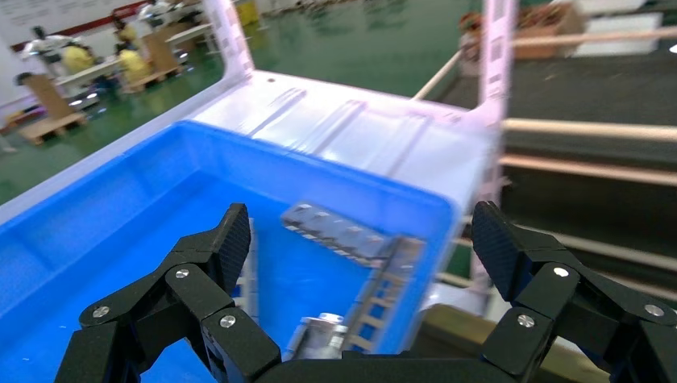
- The spot at pixel [77, 55] and the spot at pixel [378, 260]: which is further from the camera?
= spot at pixel [77, 55]
- is the spot at pixel [70, 263] further away than 17 cm from cam
= Yes.
- I need to know which is nearer the camera, the spot at pixel [344, 297] or the spot at pixel [603, 248].
= spot at pixel [344, 297]
- I want to know how far the spot at pixel [126, 307] is from the camera. [cm] Just the number.
= 9.4
- i need the depth for the spot at pixel [129, 185]
[cm] Just the number.
= 39.2
- how far between the spot at pixel [70, 263] and the spot at pixel [378, 260]
[cm] Just the number.
= 31.7
